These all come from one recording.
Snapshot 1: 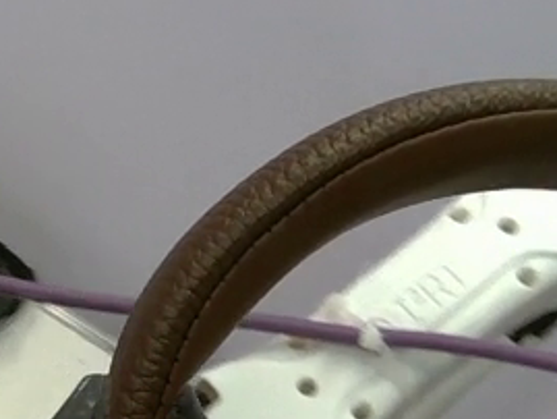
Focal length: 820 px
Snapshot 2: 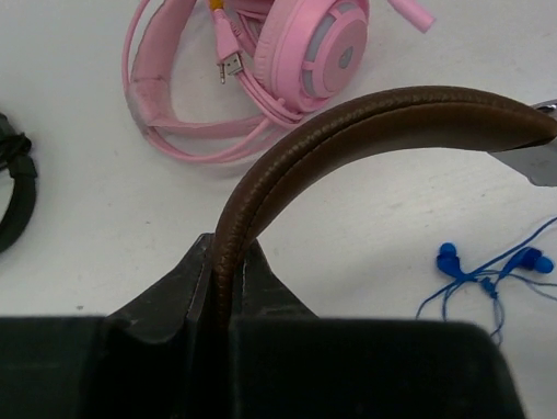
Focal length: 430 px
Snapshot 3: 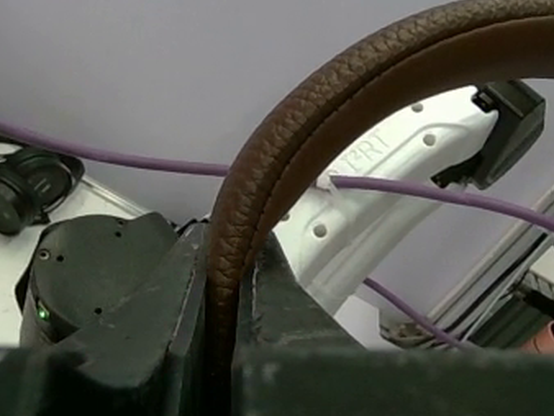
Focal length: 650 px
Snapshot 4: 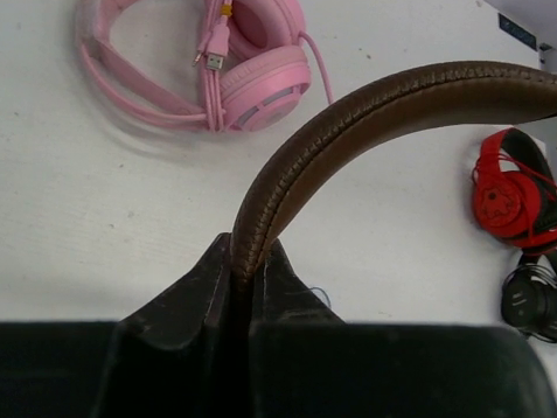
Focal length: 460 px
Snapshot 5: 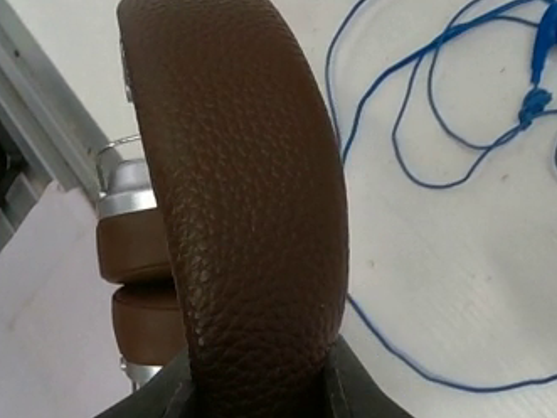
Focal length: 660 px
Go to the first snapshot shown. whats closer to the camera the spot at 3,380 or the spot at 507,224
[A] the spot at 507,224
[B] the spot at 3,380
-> A
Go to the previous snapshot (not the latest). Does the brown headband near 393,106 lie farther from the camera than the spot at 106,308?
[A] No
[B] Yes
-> A
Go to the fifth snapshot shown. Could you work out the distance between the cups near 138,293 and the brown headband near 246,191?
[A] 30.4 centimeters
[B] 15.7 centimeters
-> B
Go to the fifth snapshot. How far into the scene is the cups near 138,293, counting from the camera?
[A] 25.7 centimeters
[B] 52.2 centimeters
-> A
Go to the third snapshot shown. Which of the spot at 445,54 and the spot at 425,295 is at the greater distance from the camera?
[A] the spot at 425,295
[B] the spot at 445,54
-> A
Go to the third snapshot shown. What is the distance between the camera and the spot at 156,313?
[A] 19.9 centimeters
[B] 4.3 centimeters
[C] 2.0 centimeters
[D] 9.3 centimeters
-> D
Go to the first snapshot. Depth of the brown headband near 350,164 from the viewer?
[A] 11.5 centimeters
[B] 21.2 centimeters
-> A
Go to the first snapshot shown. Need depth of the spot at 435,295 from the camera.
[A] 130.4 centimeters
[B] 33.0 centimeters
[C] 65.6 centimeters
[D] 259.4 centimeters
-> B
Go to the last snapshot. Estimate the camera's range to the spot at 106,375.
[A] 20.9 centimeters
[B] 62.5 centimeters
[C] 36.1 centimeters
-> C
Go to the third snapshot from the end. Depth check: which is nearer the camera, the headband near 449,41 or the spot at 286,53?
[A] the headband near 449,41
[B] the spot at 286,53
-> A
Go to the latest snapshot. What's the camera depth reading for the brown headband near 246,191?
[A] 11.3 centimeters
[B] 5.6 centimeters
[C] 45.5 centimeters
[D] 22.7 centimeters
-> A
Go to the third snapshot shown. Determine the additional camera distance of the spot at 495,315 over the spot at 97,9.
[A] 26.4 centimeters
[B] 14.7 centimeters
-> B
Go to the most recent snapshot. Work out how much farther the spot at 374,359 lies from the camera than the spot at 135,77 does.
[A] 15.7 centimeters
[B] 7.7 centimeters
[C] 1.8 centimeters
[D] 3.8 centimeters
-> A
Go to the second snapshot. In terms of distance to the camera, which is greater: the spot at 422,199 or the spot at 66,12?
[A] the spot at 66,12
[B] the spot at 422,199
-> A
